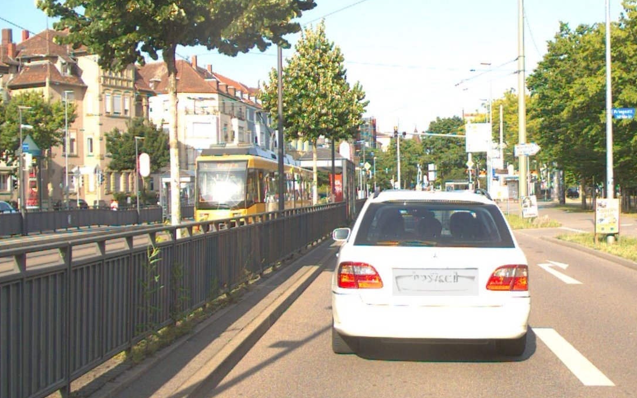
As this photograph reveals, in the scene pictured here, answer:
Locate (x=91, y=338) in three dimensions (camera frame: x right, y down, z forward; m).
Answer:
(-1.52, 0.89, 6.53)

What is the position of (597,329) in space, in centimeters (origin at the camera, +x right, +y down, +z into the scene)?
(307, 138, 1019)

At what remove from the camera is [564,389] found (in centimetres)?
716

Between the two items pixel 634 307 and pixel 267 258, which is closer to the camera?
pixel 634 307

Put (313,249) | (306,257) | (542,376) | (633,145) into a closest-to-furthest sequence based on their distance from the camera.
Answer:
(542,376), (306,257), (313,249), (633,145)

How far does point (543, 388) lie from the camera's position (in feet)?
23.6

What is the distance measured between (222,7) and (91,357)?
561 cm

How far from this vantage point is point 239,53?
40.9ft

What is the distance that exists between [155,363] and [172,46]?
5.21 metres

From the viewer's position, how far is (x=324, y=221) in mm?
26652

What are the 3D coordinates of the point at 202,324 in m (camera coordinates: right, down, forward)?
(-1.14, 1.18, 9.47)

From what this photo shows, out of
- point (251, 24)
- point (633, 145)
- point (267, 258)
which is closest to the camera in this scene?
point (251, 24)

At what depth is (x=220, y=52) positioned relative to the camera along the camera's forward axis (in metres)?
12.1

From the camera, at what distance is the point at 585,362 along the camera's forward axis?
822 centimetres

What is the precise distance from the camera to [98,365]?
21.9ft

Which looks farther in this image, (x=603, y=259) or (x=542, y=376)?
(x=603, y=259)

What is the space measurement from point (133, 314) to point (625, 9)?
4060cm

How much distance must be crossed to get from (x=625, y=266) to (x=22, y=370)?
15.2 m

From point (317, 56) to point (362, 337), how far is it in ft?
72.9

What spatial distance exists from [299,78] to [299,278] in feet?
49.6

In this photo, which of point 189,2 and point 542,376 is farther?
point 189,2

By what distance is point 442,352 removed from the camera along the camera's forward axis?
8.67 m

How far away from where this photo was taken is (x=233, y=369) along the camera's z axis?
8007 millimetres
